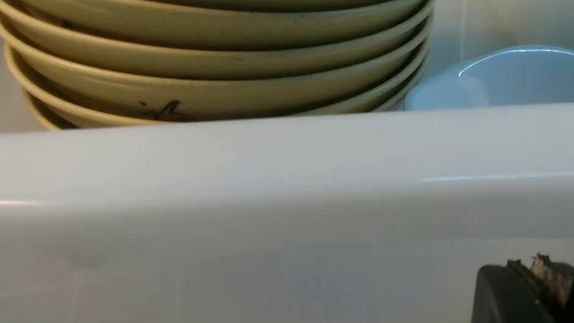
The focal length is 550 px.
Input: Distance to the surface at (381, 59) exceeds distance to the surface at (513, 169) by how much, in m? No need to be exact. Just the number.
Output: 0.10
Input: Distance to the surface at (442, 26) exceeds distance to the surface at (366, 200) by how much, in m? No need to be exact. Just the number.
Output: 0.41
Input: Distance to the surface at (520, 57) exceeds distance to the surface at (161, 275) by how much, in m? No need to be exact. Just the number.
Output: 0.13
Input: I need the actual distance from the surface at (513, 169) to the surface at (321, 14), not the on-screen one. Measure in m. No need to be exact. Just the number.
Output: 0.09
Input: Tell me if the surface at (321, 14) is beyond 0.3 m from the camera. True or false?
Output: false
